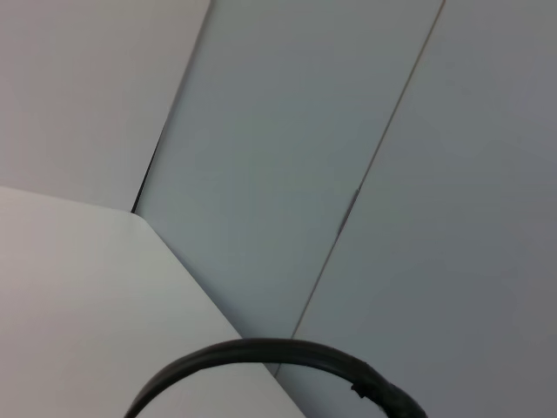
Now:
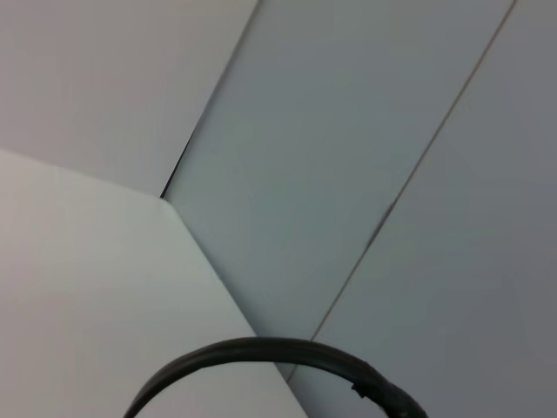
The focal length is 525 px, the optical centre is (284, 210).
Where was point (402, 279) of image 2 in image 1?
[377, 266]
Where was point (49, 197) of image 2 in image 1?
[17, 221]
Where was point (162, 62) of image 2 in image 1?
[120, 76]
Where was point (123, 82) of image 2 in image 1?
[82, 99]
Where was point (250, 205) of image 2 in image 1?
[222, 210]
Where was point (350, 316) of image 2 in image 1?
[330, 308]
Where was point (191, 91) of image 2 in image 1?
[152, 102]
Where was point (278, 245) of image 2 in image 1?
[253, 246]
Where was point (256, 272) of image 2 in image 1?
[234, 275]
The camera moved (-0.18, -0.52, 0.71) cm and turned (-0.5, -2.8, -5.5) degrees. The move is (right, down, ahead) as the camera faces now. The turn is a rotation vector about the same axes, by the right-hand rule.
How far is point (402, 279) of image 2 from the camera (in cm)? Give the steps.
In image 1: (377, 266)
Lens distortion: small
With the camera's turn undone = (377, 266) rotated by (0.5, 2.8, 5.5) degrees = (398, 272)
Disparity in y = 272 - 279 = -7 px, too small to triangulate
Depth ≈ 45.2 cm
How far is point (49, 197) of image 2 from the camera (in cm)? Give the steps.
In image 1: (17, 221)
Lens distortion: small
With the camera's turn undone = (17, 221) rotated by (0.5, 2.8, 5.5) degrees = (49, 192)
Disparity in y = 192 - 197 = -5 px, too small to triangulate
Depth ≈ 61.1 cm
